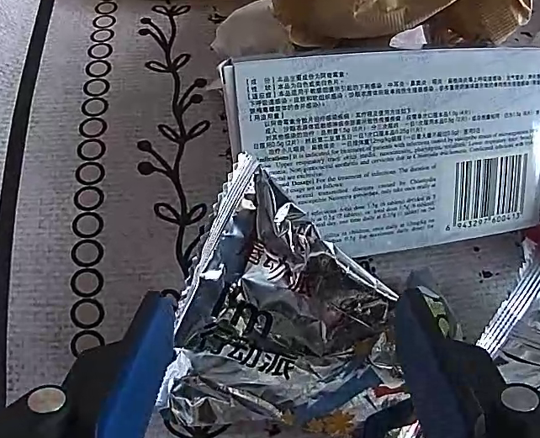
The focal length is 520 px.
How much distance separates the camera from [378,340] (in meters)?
0.14

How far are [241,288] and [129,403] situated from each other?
0.06m

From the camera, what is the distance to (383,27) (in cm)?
14.3

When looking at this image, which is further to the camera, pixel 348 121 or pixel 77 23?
pixel 77 23

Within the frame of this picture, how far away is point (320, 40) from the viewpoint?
0.497 feet

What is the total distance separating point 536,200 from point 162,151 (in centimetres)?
13.8

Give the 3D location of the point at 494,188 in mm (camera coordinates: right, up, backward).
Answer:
(74, 9, -159)

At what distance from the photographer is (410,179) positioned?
15.3 cm

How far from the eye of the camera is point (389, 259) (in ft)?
0.59

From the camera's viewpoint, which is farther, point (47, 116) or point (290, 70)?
point (47, 116)

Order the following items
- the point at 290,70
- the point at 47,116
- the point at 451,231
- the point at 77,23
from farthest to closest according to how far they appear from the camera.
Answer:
the point at 77,23
the point at 47,116
the point at 451,231
the point at 290,70

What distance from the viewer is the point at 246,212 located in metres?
0.14

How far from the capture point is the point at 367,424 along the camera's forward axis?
0.429ft

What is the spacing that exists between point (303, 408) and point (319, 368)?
0.01m

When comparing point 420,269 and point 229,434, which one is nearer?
point 229,434

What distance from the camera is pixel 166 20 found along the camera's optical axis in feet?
0.74

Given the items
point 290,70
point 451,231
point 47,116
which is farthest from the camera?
point 47,116

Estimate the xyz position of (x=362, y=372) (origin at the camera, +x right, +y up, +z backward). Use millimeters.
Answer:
(25, -42, -136)

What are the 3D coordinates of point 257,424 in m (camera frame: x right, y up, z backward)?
(-0.004, -0.062, -0.148)

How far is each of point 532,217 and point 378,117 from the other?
0.235ft

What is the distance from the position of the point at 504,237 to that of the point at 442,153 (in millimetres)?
64

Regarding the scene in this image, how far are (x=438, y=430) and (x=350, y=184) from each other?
0.272 ft

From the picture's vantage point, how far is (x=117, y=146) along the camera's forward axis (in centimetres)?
19.0
